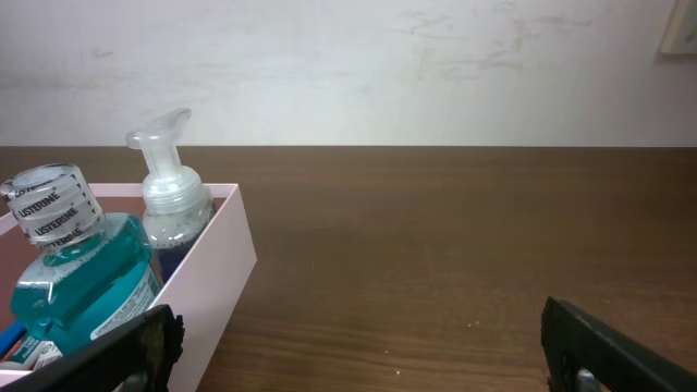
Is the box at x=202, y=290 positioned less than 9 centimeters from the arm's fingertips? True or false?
false
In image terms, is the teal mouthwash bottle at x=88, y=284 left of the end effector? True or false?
true
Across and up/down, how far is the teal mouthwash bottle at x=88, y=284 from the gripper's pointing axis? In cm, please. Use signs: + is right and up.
-13.2, -4.5
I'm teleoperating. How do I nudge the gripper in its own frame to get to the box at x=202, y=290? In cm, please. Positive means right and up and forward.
-10.8, -10.2, 13.7
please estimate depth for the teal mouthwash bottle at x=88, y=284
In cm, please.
17.9
